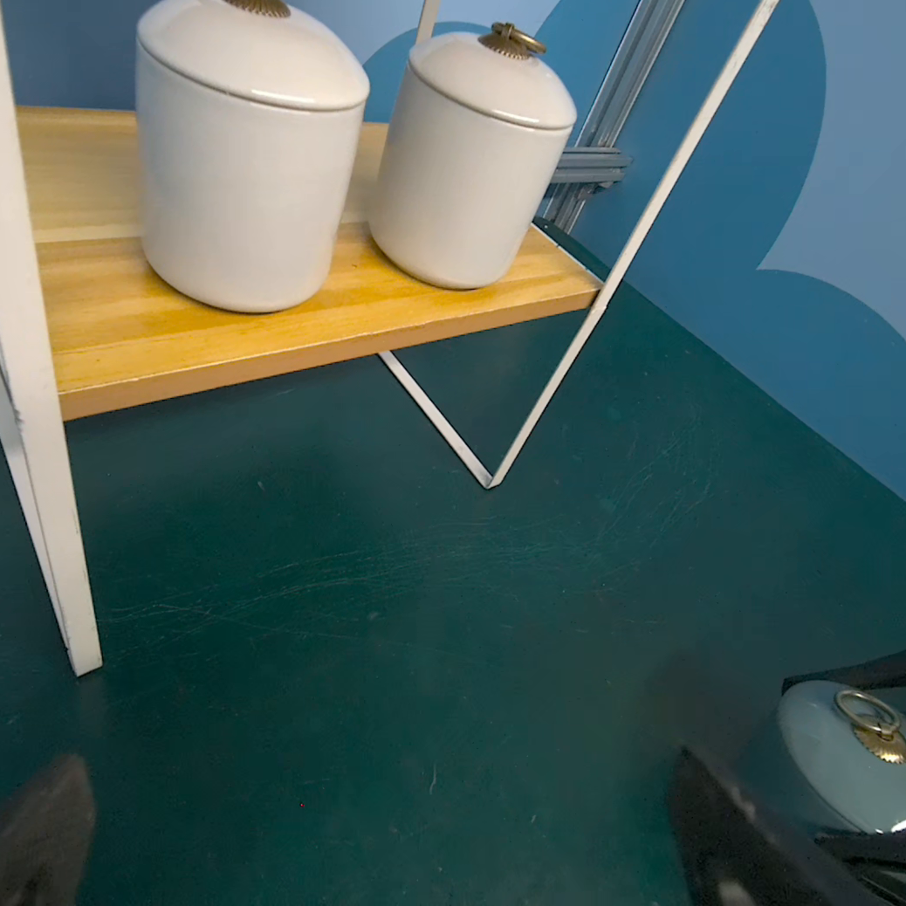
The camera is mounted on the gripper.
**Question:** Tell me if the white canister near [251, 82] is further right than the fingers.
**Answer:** Nope

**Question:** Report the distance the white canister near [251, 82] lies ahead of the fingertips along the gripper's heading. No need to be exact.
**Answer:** ~128 millimetres

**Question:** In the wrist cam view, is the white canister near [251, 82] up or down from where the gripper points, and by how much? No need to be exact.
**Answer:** Up by 95 millimetres

